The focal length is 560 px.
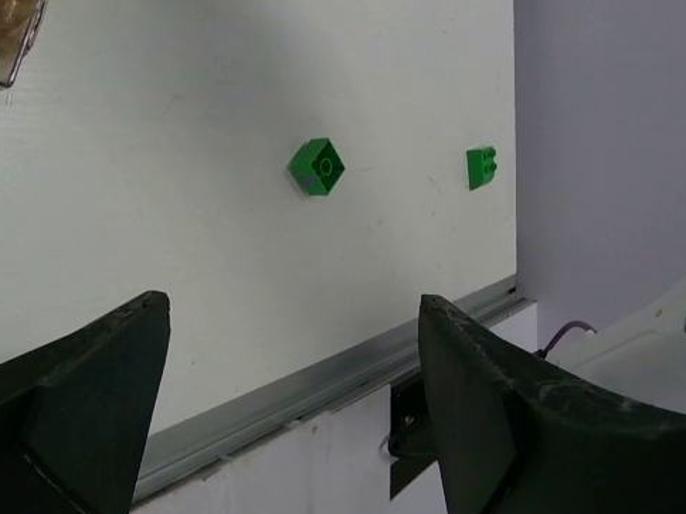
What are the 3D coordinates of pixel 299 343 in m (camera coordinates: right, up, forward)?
(-0.035, -0.069, 0.446)

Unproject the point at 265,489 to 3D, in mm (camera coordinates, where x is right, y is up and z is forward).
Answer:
(-58, -175, 418)

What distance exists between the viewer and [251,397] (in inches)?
16.12

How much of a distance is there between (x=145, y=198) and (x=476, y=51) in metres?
0.479

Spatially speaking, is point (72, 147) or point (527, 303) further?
point (527, 303)

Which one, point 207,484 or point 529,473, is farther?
point 207,484

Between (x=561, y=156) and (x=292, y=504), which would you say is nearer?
(x=292, y=504)

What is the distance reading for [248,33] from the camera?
0.381 m

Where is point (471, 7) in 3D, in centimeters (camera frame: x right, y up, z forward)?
(14.8, 28.8, 64.1)

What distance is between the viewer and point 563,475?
0.065m

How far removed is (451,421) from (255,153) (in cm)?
31.3

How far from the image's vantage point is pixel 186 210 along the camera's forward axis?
0.351m

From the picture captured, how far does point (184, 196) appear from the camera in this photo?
0.349 metres

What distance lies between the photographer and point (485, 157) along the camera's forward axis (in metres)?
0.655

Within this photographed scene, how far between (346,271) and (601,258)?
458mm

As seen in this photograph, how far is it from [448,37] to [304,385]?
1.316 feet

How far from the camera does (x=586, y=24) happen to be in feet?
2.434

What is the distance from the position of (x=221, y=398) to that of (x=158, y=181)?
0.157 metres

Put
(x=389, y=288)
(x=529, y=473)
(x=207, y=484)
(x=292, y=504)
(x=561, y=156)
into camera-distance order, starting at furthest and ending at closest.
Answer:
(x=561, y=156) > (x=389, y=288) > (x=292, y=504) > (x=207, y=484) > (x=529, y=473)

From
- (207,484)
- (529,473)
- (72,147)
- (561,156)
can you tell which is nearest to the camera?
(529,473)

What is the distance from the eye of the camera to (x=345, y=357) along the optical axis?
1.632 ft

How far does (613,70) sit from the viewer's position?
733 millimetres

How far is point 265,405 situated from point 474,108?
1.411 ft
